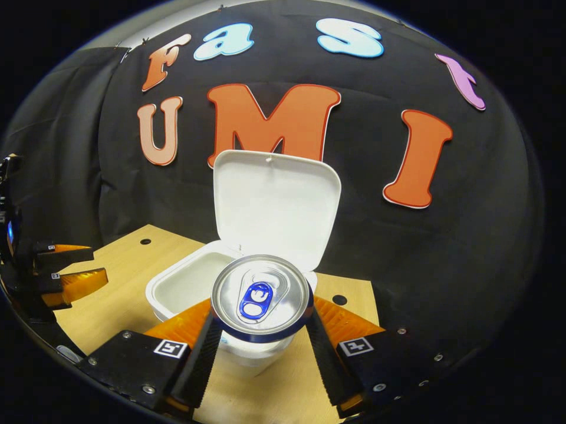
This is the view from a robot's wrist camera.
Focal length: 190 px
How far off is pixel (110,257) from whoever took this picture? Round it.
Approx. 0.51 meters
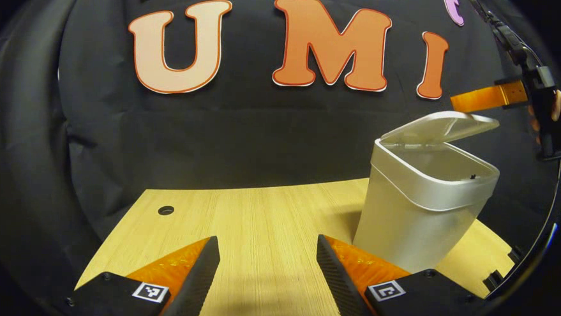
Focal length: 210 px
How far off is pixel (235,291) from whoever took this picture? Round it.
Approx. 0.32 meters
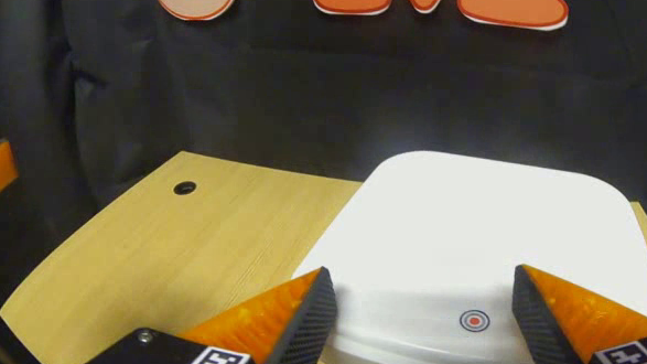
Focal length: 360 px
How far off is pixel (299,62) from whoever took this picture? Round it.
Approx. 0.54 meters
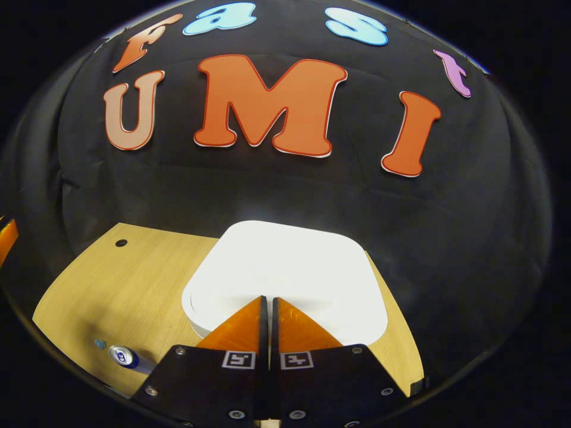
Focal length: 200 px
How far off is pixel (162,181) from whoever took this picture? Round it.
Approx. 0.44 meters
